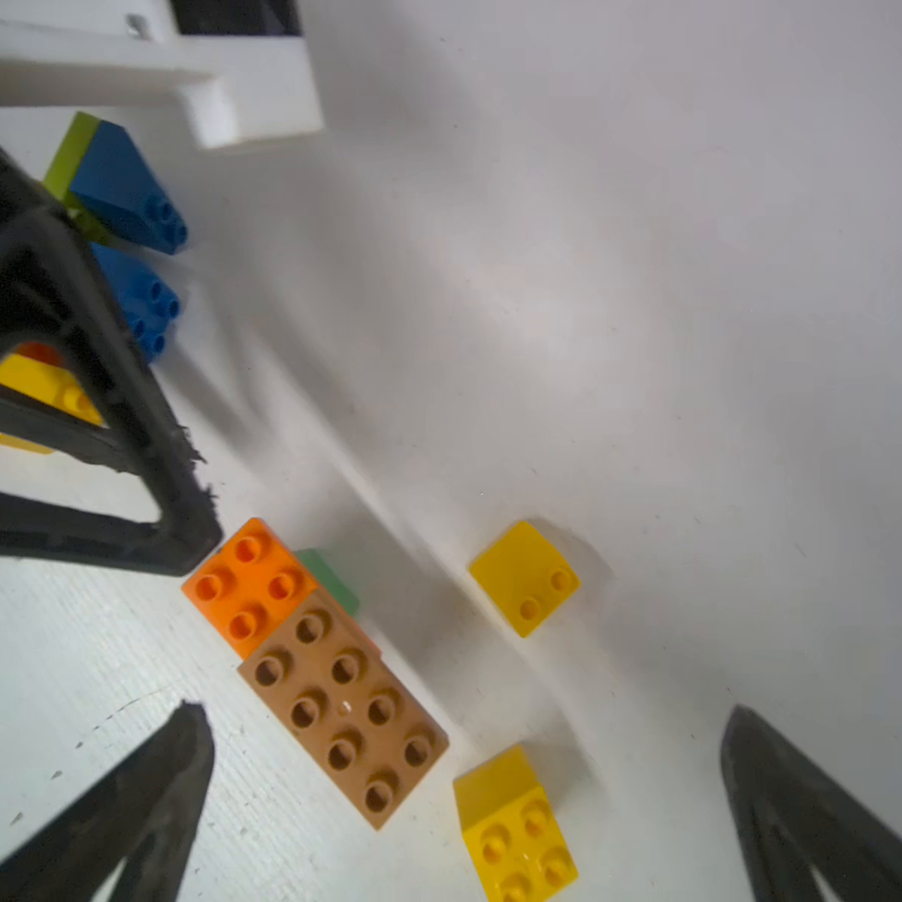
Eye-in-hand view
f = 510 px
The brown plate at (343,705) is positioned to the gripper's left.
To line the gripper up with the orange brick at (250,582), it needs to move 6.9 centimeters to the left.
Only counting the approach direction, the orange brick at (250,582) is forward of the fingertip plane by 6.9 centimeters.
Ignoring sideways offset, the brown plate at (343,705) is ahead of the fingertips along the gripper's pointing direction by 4.4 centimeters.
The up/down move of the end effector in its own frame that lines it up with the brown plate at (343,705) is 4.9 centimeters down.
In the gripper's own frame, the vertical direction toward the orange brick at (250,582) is down.
